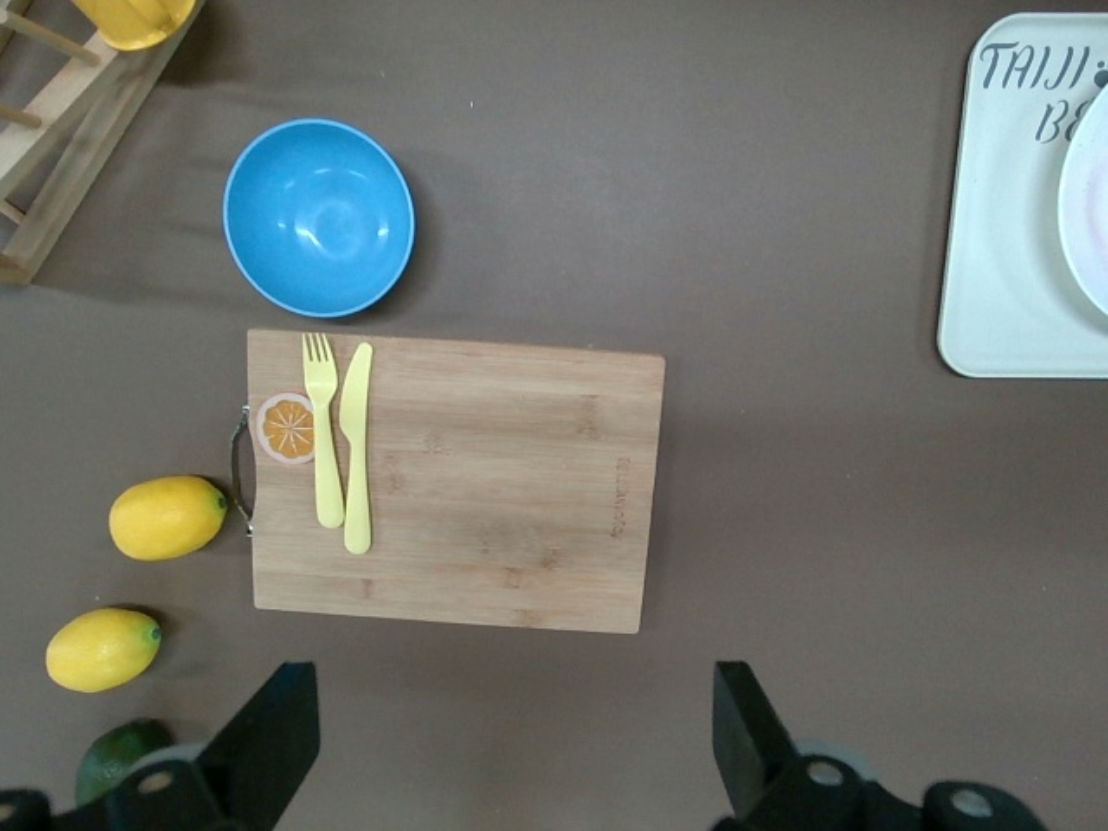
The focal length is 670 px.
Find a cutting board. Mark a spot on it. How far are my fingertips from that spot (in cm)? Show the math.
Where the fingertips would meet: pixel (517, 676), depth ≈ 16.4 cm
Cutting board: pixel (513, 454), depth ≈ 54.1 cm
Forward = object depth - fingertip depth = 54.1 - 16.4 = 37.7 cm
Right of the fingertips ≈ -2.7 cm
Down from the fingertips ≈ -3.7 cm
Straight-line distance = √(forward² + right² + down²) = √(37.7² + (-2.7)² + (-3.7)²) = 38.0 cm
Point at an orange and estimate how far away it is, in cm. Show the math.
Location: (286, 425)
Opposite edges: (284, 393), (284, 461)
Apparent size = 461 - 393 = 68 px
True size ≈ 5.5 cm
Distance from the camera = focal length × true size / apparent size = 670 × 5.5 / 68 = 54.2 cm
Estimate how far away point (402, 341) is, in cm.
52.5
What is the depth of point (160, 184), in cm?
51.3
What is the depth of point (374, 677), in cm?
59.1
